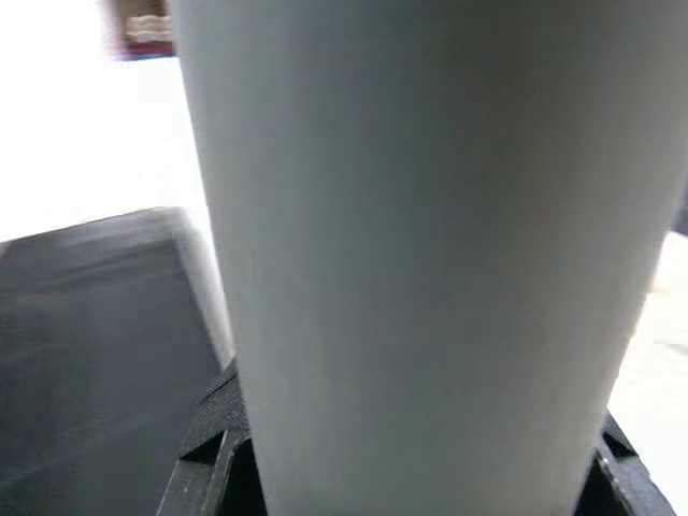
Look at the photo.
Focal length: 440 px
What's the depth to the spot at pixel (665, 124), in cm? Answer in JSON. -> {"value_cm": 3.8}
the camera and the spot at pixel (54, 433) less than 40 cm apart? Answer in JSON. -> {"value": true}
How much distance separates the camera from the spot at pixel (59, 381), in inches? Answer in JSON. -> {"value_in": 12.7}
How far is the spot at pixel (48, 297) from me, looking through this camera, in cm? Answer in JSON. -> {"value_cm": 42.2}
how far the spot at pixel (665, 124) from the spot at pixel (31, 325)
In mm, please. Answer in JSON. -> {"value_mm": 463}
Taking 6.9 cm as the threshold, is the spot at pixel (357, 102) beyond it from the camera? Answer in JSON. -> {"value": false}
